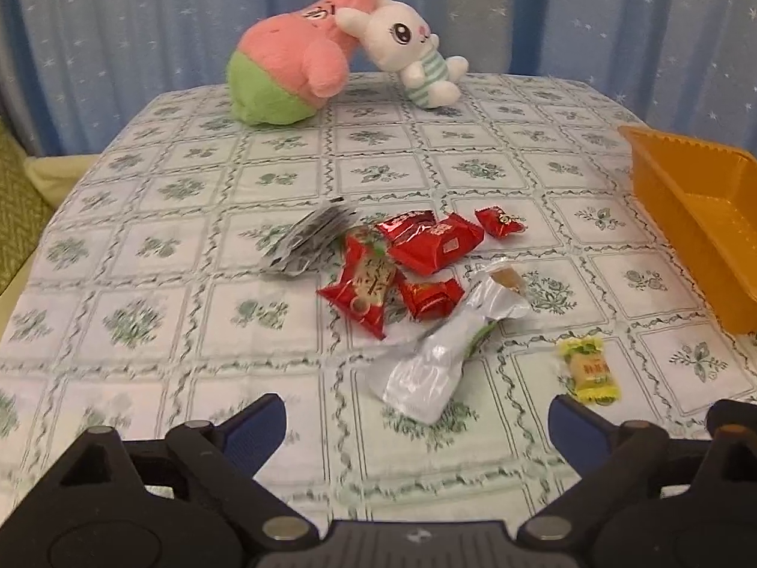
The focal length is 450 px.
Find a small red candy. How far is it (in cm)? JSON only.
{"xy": [498, 223], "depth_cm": 36.0}
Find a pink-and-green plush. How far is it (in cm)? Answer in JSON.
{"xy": [288, 64], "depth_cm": 43.7}
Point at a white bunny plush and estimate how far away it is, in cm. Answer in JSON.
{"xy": [395, 36], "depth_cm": 47.8}
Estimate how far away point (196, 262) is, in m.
0.32
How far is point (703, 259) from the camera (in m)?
0.32
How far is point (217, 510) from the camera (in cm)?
6.5
